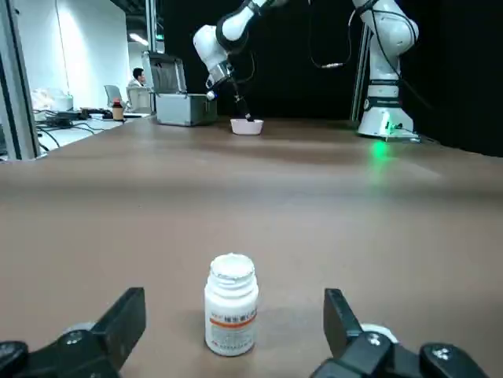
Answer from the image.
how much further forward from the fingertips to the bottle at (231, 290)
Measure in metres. The bottle at (231, 290): 0.020 m.
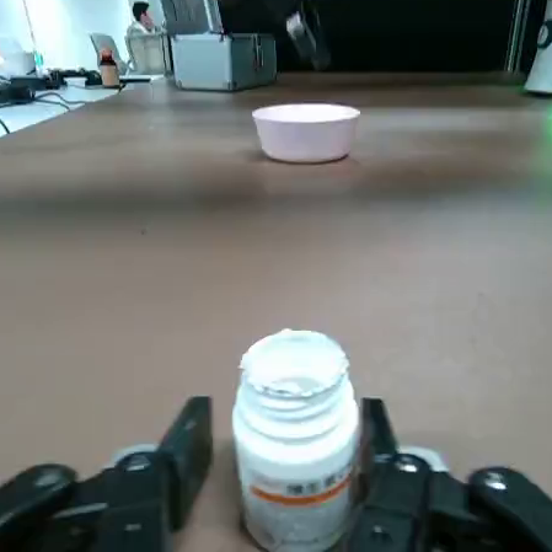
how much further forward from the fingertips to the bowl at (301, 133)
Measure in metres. The bowl at (301, 133): 0.356 m.
